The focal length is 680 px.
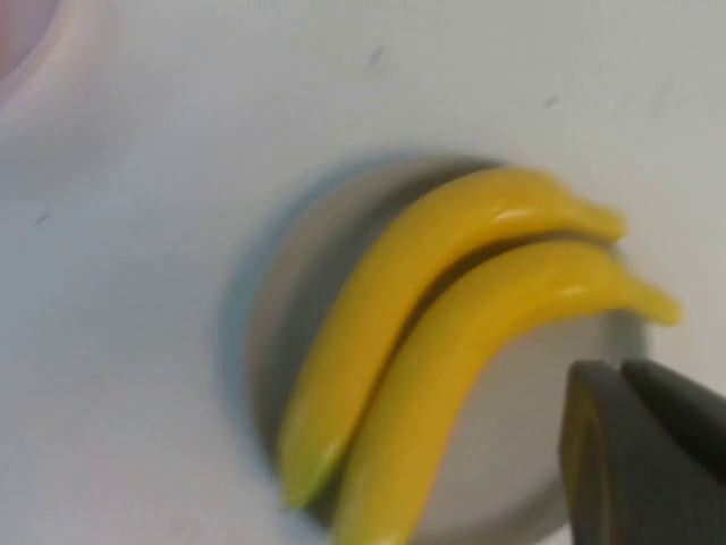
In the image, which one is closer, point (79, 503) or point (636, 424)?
point (636, 424)

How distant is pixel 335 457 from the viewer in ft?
0.91

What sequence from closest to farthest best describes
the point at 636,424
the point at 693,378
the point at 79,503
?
the point at 636,424
the point at 79,503
the point at 693,378

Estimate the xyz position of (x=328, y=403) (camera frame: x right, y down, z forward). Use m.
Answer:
(-0.010, 0.051, 0.280)

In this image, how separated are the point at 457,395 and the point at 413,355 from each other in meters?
0.03

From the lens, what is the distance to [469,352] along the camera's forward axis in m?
0.29

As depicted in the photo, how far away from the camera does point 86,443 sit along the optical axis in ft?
0.99

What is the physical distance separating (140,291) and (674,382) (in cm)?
27.1

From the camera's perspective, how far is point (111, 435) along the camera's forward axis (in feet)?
1.00

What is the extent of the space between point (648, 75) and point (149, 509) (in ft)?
1.17

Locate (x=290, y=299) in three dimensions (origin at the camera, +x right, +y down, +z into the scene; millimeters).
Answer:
(-31, 9, 338)

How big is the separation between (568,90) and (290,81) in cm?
15.9

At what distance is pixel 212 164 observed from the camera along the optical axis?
35.7 cm

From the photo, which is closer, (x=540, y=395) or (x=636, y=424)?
(x=636, y=424)

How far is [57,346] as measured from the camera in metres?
0.32

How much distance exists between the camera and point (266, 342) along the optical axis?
32.9cm

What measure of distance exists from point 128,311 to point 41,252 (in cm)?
5.2

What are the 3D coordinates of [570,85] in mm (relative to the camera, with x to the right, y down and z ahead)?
(124, -112, 395)

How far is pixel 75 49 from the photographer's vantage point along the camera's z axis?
36.9 cm

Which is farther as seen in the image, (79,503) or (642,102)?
(642,102)

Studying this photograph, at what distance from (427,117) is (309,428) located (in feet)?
0.63

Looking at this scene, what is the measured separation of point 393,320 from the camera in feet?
0.98

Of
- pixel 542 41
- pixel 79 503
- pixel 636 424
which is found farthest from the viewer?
pixel 542 41
